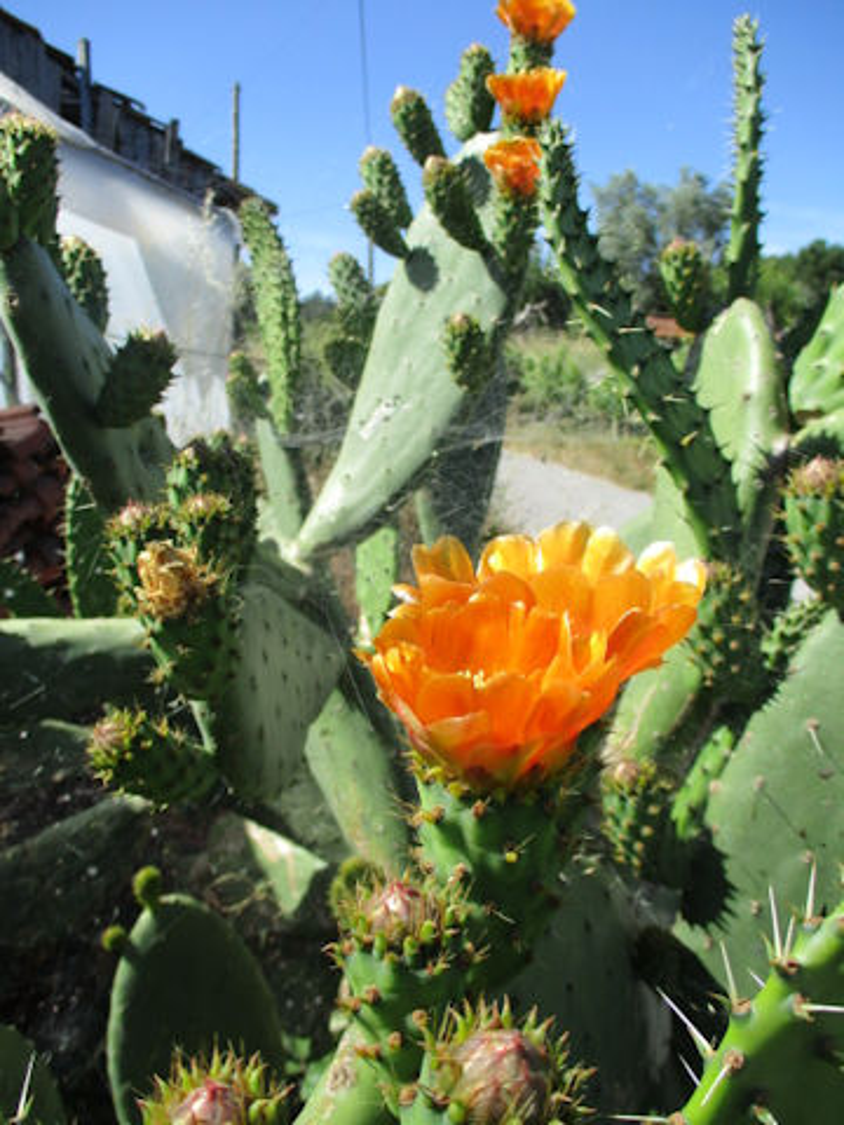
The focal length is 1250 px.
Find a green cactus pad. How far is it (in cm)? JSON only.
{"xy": [404, 378], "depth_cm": 85.1}
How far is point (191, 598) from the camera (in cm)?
62.4
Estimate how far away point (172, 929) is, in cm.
69.1
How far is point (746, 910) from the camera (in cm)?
65.9
